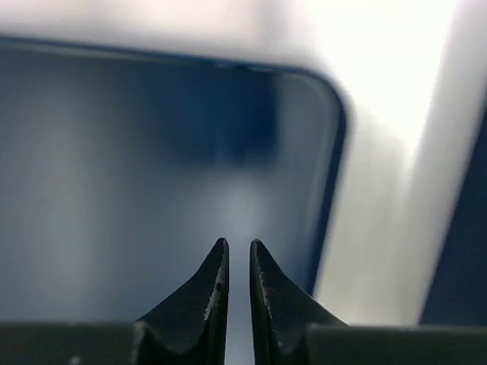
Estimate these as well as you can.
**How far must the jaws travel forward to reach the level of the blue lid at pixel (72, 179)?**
3.8 cm

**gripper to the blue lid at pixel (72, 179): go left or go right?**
left

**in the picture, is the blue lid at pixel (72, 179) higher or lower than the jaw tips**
higher

